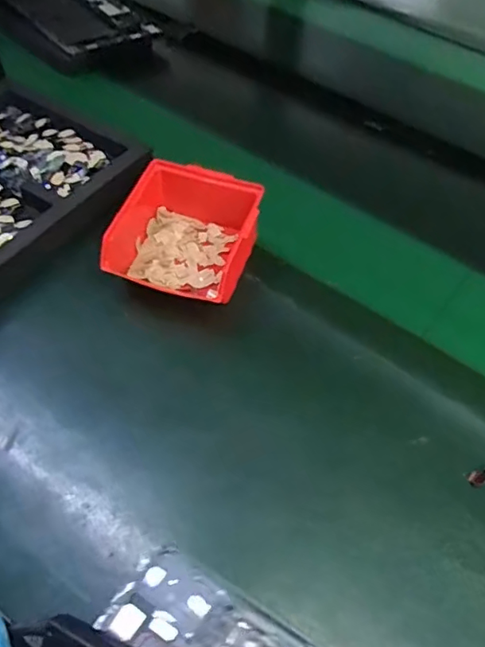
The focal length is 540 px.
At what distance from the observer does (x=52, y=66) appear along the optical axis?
82.3 cm

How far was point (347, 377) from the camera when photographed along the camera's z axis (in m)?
0.48

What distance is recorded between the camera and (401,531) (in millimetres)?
406

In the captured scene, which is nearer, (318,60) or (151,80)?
(151,80)

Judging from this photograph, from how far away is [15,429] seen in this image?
0.45 meters

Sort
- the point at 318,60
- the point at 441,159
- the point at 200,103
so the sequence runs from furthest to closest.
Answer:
the point at 318,60 → the point at 200,103 → the point at 441,159

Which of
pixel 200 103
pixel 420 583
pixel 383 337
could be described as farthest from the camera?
pixel 200 103

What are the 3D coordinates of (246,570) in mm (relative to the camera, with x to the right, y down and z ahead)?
(3, 179, 384)

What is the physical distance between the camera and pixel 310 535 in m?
0.40

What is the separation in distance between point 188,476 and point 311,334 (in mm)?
172

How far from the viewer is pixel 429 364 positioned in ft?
1.68

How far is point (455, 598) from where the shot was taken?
378mm

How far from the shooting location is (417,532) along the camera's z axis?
40.5 centimetres

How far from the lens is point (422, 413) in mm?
474

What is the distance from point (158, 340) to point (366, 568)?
0.26m

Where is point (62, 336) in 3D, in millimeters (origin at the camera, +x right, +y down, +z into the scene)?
(-158, 12, 484)

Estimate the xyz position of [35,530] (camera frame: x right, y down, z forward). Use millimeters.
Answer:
(-154, 155, 404)

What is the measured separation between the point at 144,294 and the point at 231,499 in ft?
0.67

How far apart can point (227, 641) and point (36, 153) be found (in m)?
0.56

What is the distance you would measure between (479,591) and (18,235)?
516 millimetres

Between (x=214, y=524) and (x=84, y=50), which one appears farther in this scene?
(x=84, y=50)

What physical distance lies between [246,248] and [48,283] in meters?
0.19

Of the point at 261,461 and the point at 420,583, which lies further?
the point at 261,461
